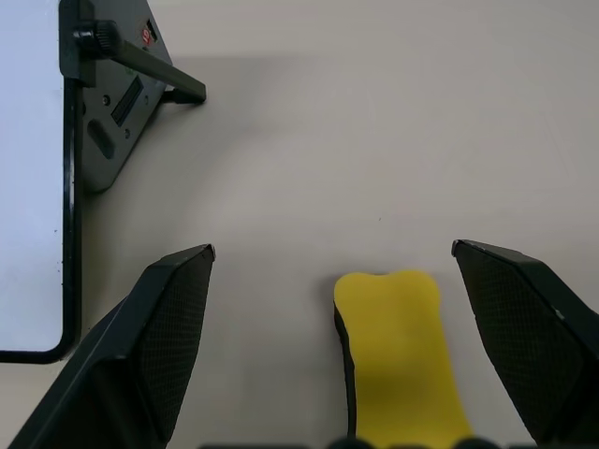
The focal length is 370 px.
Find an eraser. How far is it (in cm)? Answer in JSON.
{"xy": [398, 351], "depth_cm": 11.7}
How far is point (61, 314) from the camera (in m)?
0.14
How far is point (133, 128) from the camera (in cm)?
20.1
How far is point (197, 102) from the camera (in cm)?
23.2
